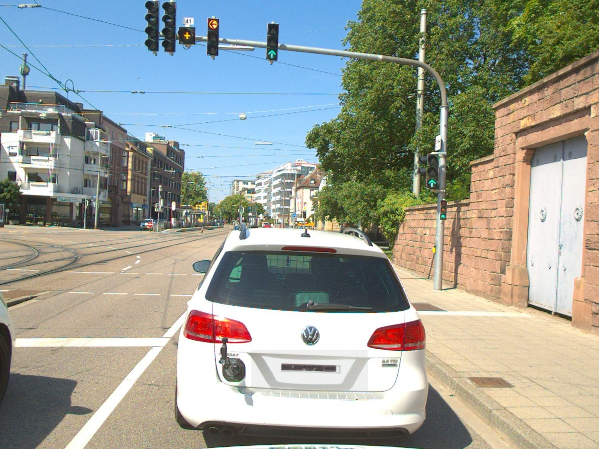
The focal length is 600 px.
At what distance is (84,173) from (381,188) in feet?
159

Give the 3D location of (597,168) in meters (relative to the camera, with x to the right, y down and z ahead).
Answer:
(4.32, -0.77, 8.87)

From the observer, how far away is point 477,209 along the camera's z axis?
13991 mm

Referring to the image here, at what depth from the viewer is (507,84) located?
24085 mm

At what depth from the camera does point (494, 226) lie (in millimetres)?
12775

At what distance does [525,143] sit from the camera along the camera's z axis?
11.6 m

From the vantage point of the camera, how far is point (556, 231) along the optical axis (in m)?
10.7

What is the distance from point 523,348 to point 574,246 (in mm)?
3534

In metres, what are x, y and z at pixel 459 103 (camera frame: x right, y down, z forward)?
(5.25, -3.79, 19.99)

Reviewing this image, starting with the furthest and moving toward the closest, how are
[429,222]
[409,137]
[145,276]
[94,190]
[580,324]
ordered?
[94,190] → [409,137] → [429,222] → [145,276] → [580,324]

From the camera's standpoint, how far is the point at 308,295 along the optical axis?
3736 millimetres

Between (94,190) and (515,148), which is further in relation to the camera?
(94,190)

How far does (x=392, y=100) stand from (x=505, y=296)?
1441 centimetres

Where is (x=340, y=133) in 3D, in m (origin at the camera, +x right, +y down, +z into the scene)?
(1.78, -3.75, 26.27)

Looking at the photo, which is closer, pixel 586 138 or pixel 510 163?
pixel 586 138

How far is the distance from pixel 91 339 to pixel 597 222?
7.13 meters

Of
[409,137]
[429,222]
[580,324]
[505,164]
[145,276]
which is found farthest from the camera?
[409,137]

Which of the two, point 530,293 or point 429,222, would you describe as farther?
point 429,222

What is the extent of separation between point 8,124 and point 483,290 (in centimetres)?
6826

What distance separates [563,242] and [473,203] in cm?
395

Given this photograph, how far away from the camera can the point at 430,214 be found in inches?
717

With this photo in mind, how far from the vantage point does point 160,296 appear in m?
11.6

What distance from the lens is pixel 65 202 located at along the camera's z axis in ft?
234
